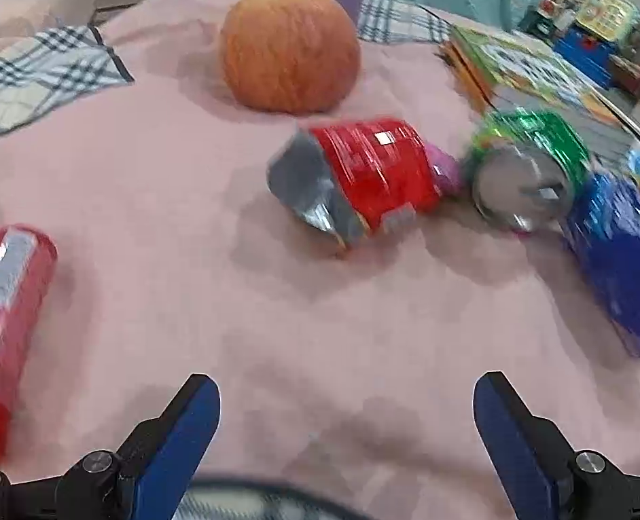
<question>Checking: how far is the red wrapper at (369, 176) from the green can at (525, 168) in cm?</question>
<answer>roughly 8.0 centimetres</answer>
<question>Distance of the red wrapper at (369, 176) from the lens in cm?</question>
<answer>roughly 15.9 centimetres</answer>
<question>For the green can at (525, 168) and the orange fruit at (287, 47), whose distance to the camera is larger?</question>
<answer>the orange fruit</answer>
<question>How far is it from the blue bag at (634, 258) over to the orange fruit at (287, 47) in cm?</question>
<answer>roughly 22.0 centimetres</answer>
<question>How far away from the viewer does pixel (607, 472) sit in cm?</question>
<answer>roughly 6.1 centimetres</answer>
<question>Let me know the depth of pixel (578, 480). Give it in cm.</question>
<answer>roughly 6.2 centimetres</answer>
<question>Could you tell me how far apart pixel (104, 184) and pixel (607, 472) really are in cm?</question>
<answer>roughly 22.5 centimetres</answer>
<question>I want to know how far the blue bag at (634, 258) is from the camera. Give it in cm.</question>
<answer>roughly 15.9 centimetres</answer>
